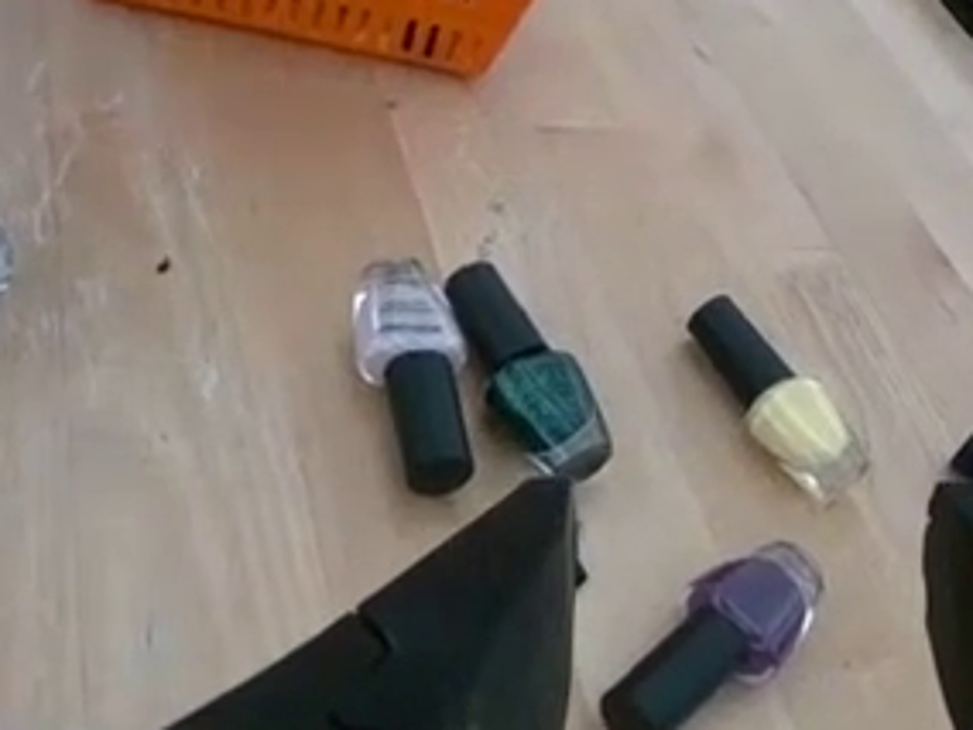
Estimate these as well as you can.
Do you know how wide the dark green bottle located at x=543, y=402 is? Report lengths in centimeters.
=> Approximately 2.1 cm.
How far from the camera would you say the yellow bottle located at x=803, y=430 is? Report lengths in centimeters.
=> About 28.7 cm from the camera.
